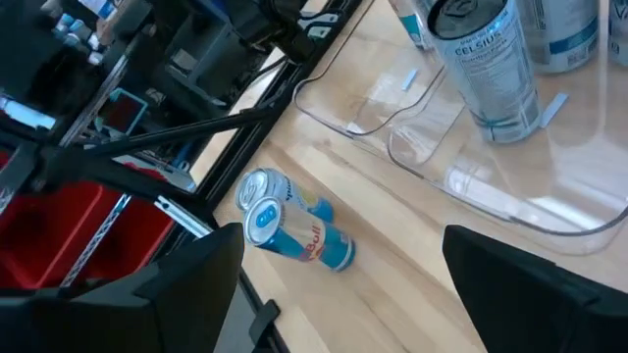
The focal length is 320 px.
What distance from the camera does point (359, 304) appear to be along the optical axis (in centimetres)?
36.1

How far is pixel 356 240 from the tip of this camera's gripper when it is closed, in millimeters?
297

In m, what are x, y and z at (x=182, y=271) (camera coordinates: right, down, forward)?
(-0.029, 0.020, 0.069)

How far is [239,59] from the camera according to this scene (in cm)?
287.3

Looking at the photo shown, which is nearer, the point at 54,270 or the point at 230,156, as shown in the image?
the point at 230,156

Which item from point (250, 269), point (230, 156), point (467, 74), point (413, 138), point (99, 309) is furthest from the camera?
point (230, 156)

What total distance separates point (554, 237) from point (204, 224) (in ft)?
1.650

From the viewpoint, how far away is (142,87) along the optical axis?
2.417 metres

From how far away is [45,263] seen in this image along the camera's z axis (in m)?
1.559

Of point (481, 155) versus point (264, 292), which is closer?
point (481, 155)

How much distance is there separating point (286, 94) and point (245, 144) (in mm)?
123

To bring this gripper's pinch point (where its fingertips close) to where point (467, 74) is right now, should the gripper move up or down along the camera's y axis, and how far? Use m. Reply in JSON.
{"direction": "up", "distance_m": 0.098}

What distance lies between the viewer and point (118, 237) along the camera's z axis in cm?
165.8

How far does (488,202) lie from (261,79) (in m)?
0.553

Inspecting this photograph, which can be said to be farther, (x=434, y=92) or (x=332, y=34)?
(x=332, y=34)

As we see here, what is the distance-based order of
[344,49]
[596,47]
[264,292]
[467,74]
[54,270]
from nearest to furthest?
1. [467,74]
2. [596,47]
3. [264,292]
4. [344,49]
5. [54,270]

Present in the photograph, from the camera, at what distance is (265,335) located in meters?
0.427

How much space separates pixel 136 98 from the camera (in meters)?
2.260

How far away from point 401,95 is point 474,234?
1.243 feet

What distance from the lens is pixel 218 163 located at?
0.650 m

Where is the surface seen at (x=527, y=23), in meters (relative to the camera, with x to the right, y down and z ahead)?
(0.188, -0.138, 0.279)

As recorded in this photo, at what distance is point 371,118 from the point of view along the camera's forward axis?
1.515 feet

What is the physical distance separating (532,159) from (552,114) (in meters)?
0.049

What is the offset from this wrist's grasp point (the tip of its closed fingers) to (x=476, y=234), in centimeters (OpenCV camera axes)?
(3.8, -0.2, -1.5)

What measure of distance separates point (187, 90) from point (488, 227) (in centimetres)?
266.2

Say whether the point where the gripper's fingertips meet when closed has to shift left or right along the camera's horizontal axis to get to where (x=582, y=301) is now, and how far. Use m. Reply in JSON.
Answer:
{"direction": "right", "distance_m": 0.039}

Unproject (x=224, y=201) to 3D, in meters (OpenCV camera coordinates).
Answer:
(-0.178, 0.045, 0.623)
